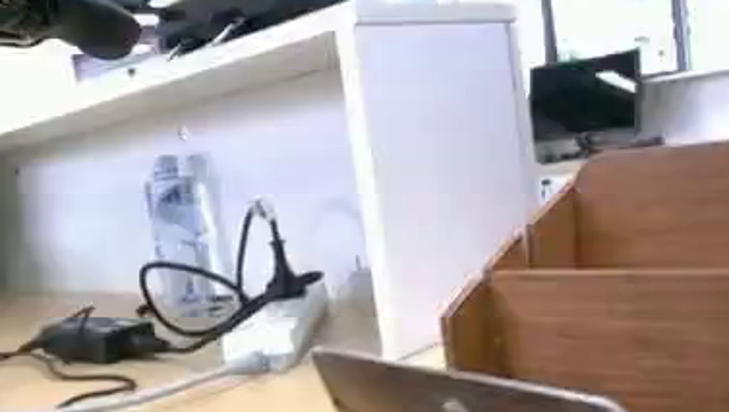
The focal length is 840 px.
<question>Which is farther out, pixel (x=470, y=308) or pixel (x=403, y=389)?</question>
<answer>Pixel (x=470, y=308) is more distant.</answer>
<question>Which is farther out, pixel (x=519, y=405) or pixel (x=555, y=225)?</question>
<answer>Pixel (x=555, y=225) is more distant.</answer>
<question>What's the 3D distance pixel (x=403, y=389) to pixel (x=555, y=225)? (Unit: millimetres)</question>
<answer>About 163 mm.</answer>
